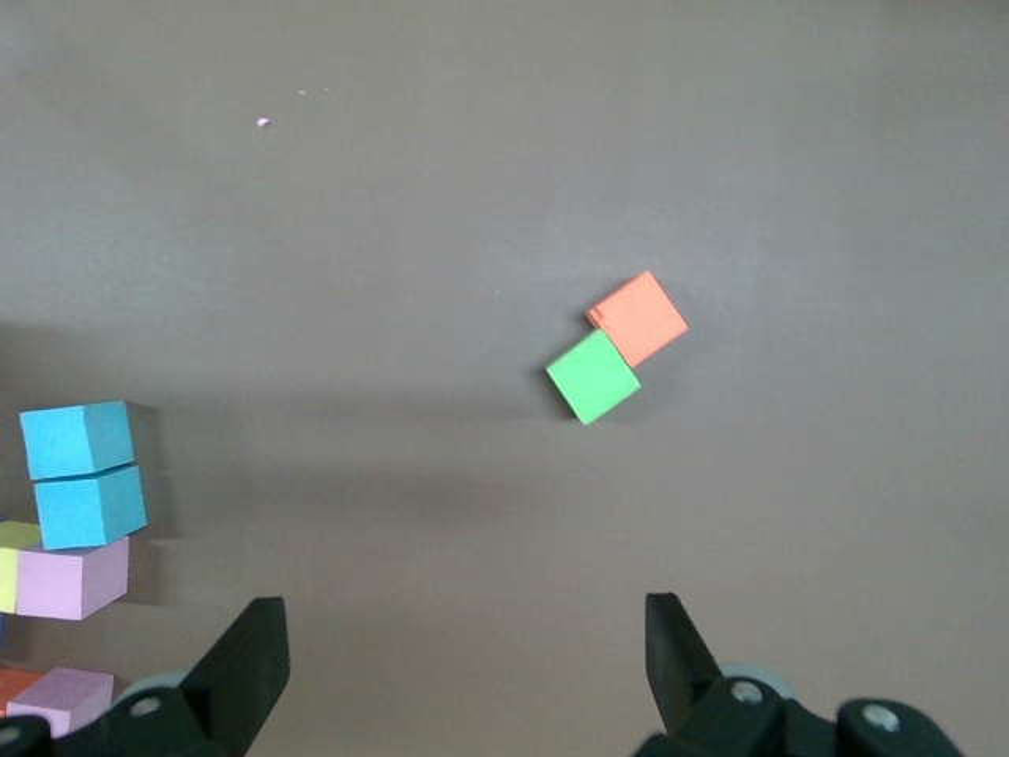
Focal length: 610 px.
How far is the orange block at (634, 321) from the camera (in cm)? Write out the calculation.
True span ~ 5.8 cm
Opposite edges: (611, 338), (668, 298)
Apparent span = sqrt((668 - 611)**2 + (338 - 298)**2) = 70 px
Depth = focal length * true span / apparent span = 610 * 5.8 / 70 = 50.5 cm
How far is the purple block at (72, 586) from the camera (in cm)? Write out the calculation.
True span ~ 6.4 cm
Opposite edges: (72, 549), (72, 619)
Apparent span = 619 - 549 = 70 px
Depth = focal length * true span / apparent span = 610 * 6.4 / 70 = 55.8 cm
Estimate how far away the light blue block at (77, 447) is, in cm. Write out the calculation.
True span ~ 5.9 cm
Opposite edges: (73, 407), (81, 473)
Apparent span = sqrt((81 - 73)**2 + (473 - 407)**2) = 66 px
Depth = focal length * true span / apparent span = 610 * 5.9 / 66 = 54.5 cm
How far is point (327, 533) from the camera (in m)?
0.60
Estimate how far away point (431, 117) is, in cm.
56.5
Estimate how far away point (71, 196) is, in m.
0.58
